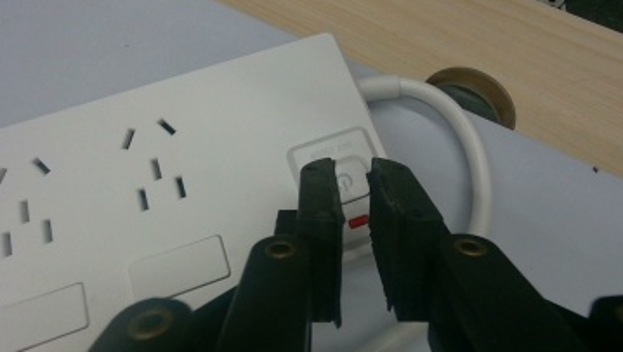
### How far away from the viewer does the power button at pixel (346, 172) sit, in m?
I'd estimate 0.126 metres.

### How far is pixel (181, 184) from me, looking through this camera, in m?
About 0.128 metres.

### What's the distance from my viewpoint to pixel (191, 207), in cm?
It's about 12.5 centimetres away.

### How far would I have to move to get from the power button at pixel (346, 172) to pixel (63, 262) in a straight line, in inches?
It's about 3.7 inches.

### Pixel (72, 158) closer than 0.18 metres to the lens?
Yes

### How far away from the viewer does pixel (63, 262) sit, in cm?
12.0 centimetres, roughly.

